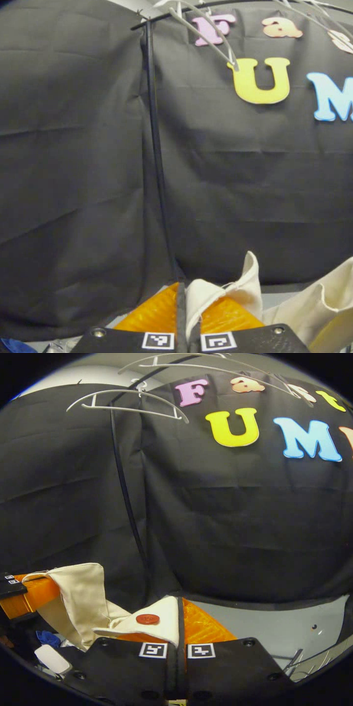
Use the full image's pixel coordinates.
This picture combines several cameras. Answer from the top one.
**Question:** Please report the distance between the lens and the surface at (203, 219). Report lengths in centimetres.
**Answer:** 99.6 cm.

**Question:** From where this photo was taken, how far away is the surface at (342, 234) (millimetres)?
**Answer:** 751 mm.

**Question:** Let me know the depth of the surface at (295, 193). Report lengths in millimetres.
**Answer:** 821 mm.

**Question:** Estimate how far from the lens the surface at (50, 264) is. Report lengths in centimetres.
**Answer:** 61.0 cm.

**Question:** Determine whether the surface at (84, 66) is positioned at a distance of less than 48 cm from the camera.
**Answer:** No.

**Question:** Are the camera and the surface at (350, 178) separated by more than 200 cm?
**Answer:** No.

